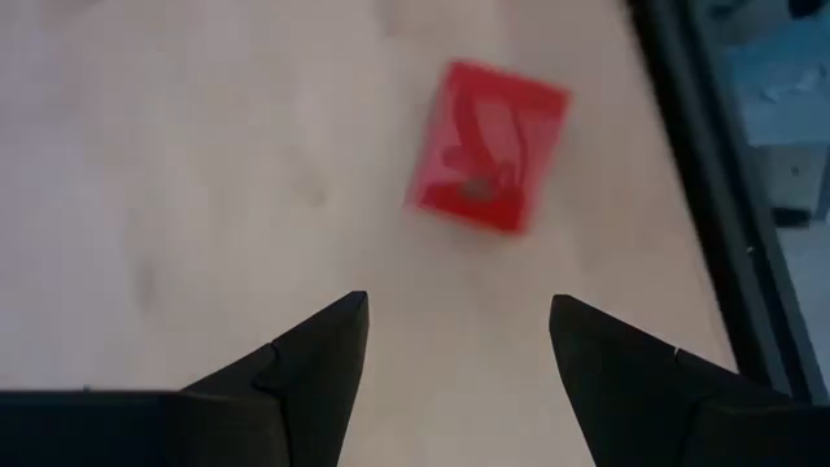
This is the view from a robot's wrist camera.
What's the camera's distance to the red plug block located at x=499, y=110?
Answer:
about 15 cm
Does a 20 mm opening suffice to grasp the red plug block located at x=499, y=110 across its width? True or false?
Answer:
false
